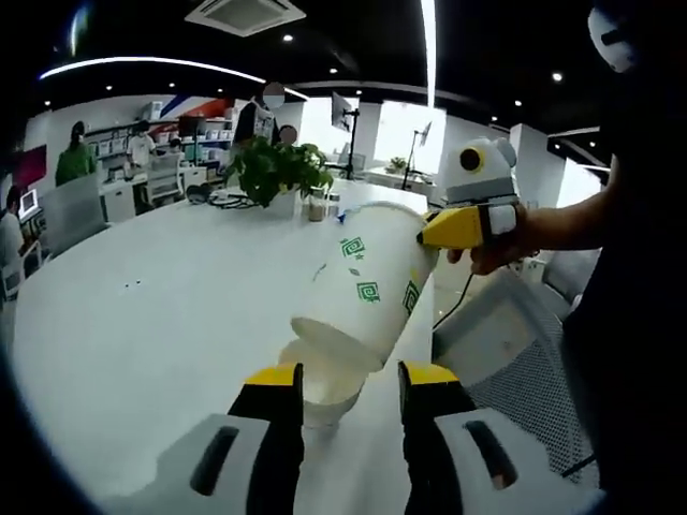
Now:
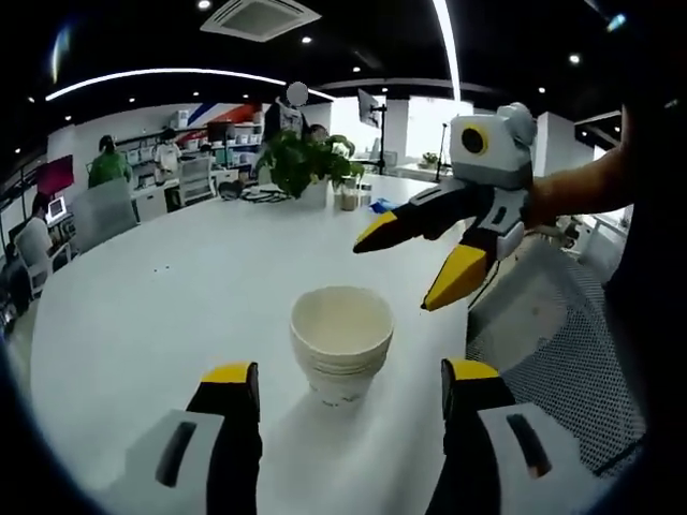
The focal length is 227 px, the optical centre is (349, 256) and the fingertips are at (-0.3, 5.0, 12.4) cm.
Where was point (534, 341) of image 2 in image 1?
[492, 367]
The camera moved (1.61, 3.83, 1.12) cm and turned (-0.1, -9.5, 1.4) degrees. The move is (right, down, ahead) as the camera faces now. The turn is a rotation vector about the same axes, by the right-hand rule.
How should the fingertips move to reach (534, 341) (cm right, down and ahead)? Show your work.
Match in image 1: (492, 367)
Lens distortion: too large to triangulate
Depth by eye ≈ 20.4 cm
Right of the camera ≈ 23.8 cm
Down from the camera ≈ 11.0 cm
From the fingertips = (right, down, depth) - fingertips = (23.8, 11.0, 20.4) - (-0.3, 5.0, 12.4) = (24.1, 6.0, 8.0) cm
Between the fingers? no
